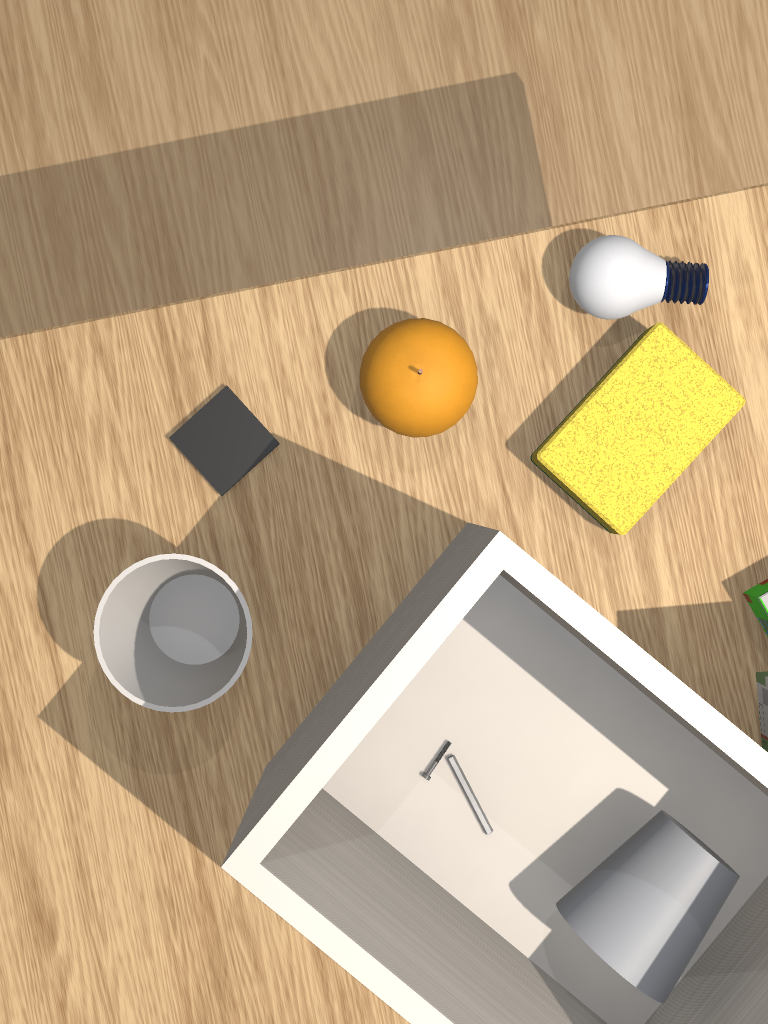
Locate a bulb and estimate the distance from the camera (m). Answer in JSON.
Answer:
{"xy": [631, 278], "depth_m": 0.747}

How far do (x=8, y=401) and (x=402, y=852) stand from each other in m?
0.38

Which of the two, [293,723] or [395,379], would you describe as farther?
[293,723]

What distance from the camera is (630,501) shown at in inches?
29.95

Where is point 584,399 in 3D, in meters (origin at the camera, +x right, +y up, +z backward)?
(0.123, 0.069, -0.775)

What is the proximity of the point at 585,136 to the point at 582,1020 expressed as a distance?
123.9cm

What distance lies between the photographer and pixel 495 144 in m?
1.69

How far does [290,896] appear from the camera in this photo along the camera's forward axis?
57.9 cm

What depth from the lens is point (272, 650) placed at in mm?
798

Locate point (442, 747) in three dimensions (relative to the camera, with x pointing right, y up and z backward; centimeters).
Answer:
(3.7, -14.8, -79.5)

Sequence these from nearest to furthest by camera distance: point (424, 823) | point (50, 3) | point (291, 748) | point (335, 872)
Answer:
1. point (335, 872)
2. point (291, 748)
3. point (424, 823)
4. point (50, 3)

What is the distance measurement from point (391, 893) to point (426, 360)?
30.1 cm

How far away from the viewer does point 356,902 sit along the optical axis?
635mm

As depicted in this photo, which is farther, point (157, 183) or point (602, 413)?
point (157, 183)

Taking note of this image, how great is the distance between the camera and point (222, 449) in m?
0.79

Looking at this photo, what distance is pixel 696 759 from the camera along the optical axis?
0.80 metres

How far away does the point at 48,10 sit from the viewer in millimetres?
1685

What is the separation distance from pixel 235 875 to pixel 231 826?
22.4cm
